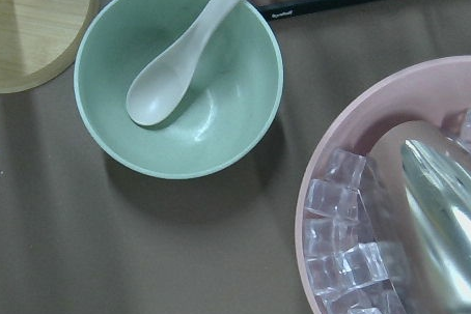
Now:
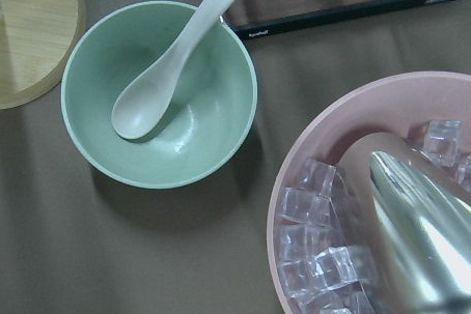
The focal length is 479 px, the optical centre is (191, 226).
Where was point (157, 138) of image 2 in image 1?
[173, 125]
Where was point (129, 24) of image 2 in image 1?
[146, 2]
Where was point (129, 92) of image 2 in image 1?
[144, 76]
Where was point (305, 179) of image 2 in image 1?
[332, 171]
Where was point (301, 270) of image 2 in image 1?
[327, 267]
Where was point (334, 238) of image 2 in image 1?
[363, 233]
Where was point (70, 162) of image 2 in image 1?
[82, 149]
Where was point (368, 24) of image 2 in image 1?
[399, 4]
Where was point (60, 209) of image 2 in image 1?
[72, 199]
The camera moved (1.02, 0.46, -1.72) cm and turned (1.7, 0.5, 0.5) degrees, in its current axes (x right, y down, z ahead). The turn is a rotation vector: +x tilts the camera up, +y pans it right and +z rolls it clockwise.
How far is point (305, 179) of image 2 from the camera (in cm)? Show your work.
Same point in image 1: (332, 171)
Lens distortion: small
With the camera's turn undone = (332, 171) rotated by (-1.7, -0.5, -0.5) degrees = (327, 184)
Parallax in x = 327 - 305 = 22 px
Pixels from centre = 327 - 191 = 136 px
Depth = (focal length * move right - pixels from centre * move ahead) / parallax = (479 * 1.02 - 136 * (-1.72)) / 22 = (488.58 - (-233.92)) / 22 = 722.5 / 22 = 32.8 cm
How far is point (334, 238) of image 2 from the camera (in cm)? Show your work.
Same point in image 1: (363, 233)
Lens distortion: small
With the camera's turn undone = (363, 233) rotated by (-1.7, -0.5, -0.5) degrees = (359, 246)
Parallax in x = 359 - 334 = 25 px
Pixels from centre = 359 - 191 = 168 px
Depth = (focal length * move right - pixels from centre * move ahead) / parallax = (479 * 1.02 - 168 * (-1.72)) / 25 = (488.58 - (-288.96)) / 25 = 777.54 / 25 = 31.1 cm
